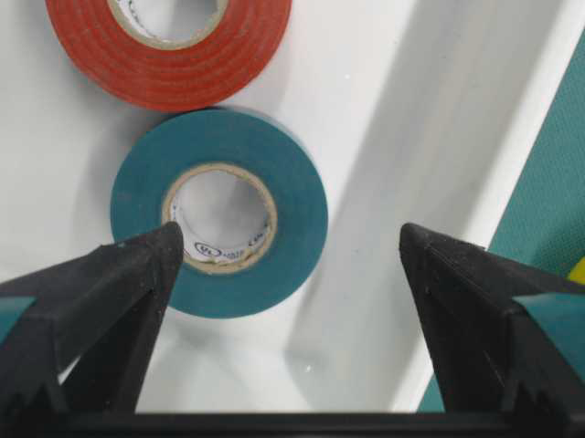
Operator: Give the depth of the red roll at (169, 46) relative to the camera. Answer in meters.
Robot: 0.175 m
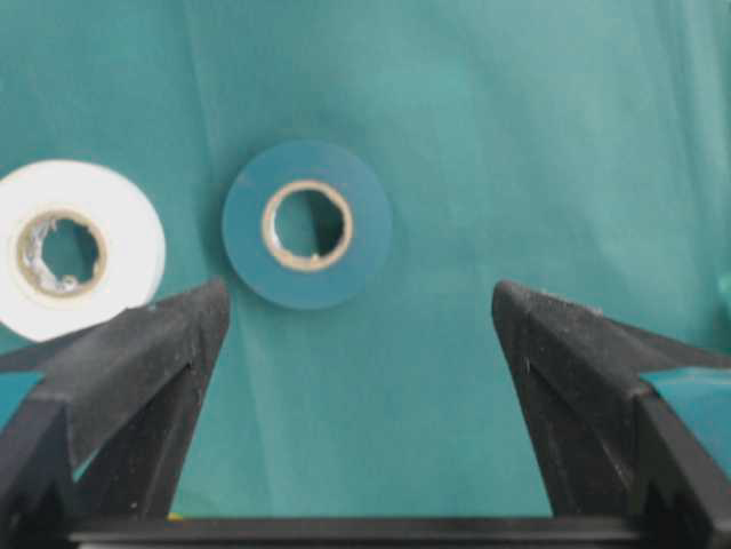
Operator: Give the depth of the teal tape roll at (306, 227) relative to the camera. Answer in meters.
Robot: 0.325 m
